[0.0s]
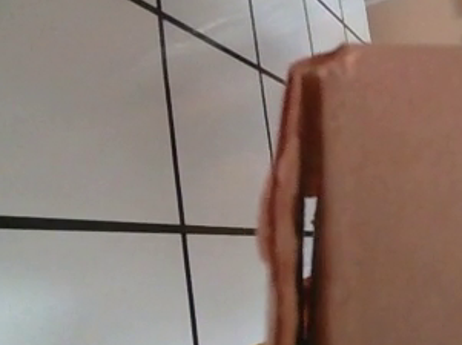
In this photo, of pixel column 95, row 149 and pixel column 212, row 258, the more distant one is pixel column 212, row 258.
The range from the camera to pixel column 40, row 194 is 199 mm.
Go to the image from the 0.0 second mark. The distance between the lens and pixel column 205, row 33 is 317 mm.
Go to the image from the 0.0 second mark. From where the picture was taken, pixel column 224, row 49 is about 333 mm away.
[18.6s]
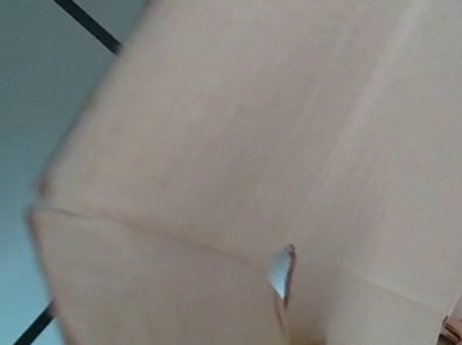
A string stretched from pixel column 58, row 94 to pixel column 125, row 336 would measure 151 mm.
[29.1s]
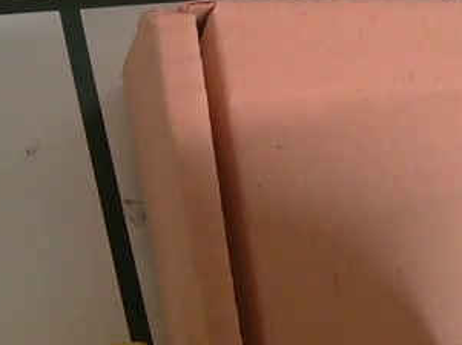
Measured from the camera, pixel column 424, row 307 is 91 mm away.
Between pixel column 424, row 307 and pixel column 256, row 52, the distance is 46 mm.
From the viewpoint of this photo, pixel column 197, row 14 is 86 mm away.
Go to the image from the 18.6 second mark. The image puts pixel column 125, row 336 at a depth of 55 mm.
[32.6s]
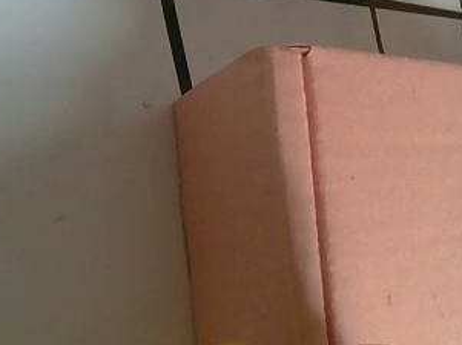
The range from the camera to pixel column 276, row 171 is 91 mm.
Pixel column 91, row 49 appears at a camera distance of 115 mm.
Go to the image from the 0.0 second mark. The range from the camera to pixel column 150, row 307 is 233 mm.
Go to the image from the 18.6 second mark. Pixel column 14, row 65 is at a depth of 193 mm.
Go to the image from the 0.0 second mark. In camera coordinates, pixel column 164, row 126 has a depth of 267 mm.
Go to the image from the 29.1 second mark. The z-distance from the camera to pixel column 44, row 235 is 116 mm.
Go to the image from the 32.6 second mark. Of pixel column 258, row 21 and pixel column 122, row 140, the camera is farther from pixel column 258, row 21.
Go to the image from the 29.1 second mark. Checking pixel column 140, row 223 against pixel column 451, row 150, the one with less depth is pixel column 451, row 150.
